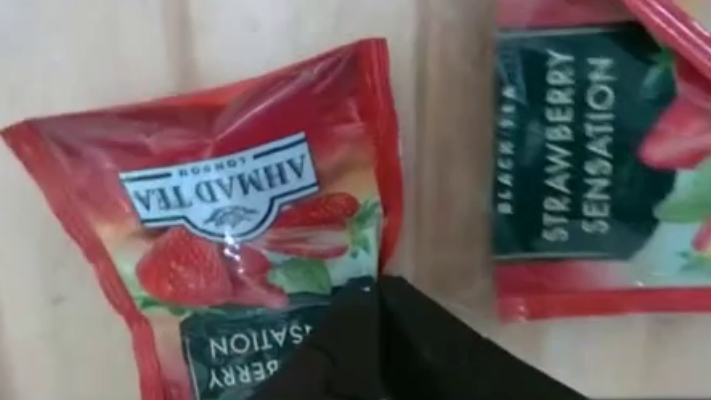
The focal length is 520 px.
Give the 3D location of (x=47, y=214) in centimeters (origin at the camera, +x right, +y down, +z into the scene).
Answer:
(-6.0, 0.3, 9.7)

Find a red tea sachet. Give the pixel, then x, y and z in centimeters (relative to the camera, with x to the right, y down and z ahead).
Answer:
[239,243], at (-2.0, 0.7, 8.9)

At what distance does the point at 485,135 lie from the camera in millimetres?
87

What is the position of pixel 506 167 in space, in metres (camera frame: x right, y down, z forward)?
(0.024, -0.005, 0.084)

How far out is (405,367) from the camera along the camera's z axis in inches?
3.20

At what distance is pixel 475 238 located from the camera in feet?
0.302

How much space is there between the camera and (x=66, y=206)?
8.9 cm

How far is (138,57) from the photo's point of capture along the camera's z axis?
0.089m

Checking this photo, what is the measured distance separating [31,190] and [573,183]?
9.7 centimetres

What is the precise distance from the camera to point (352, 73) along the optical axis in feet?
0.272

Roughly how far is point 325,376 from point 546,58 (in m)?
0.056

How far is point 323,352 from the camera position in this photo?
7.1 centimetres

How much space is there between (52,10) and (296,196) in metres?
0.055

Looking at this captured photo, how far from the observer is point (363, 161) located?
87 millimetres
